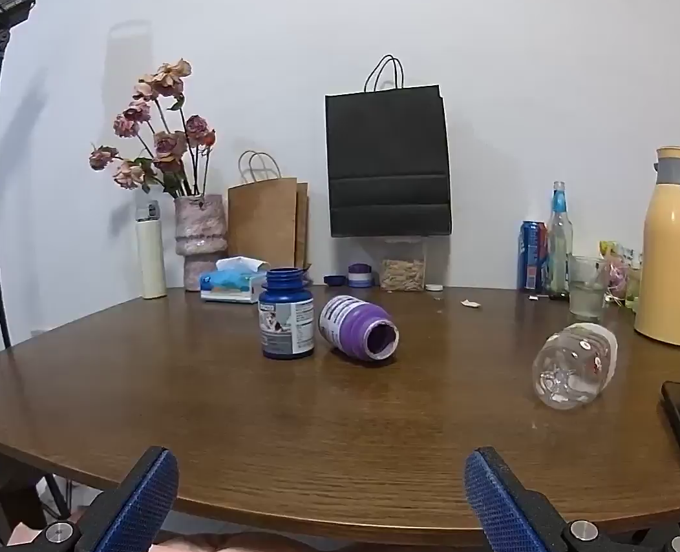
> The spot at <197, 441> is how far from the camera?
26.4 cm.
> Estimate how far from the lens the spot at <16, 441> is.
It's 23.7 cm away.
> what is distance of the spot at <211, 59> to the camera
It's roughly 95.0 cm from the lens.
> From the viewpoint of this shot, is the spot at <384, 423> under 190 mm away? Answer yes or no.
No
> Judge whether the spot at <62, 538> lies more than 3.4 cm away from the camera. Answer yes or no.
Yes
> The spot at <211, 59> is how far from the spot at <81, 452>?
It's about 104.1 cm.
